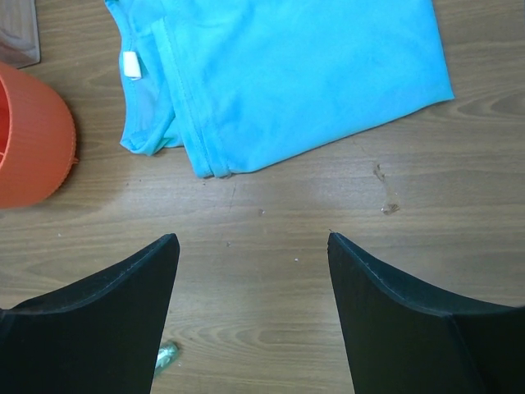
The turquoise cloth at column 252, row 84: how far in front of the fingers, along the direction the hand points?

Around 20.8 centimeters forward.

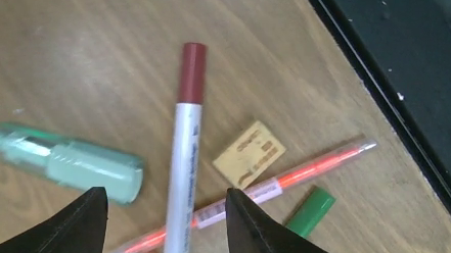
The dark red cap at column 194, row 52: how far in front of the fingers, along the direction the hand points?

Around 8.5 centimeters forward.

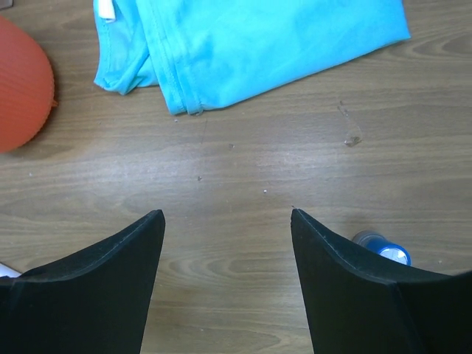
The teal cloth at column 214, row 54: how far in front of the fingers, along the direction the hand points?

Around 20.9 centimeters forward.

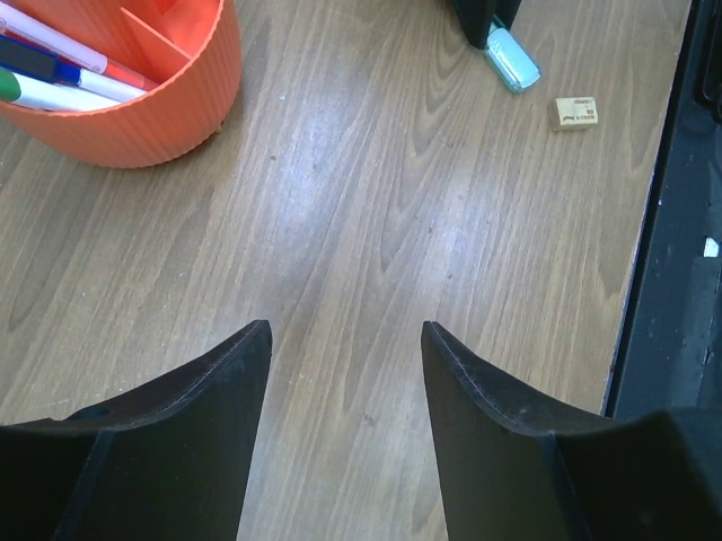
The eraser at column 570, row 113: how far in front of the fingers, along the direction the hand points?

Around 22.8 centimeters forward.

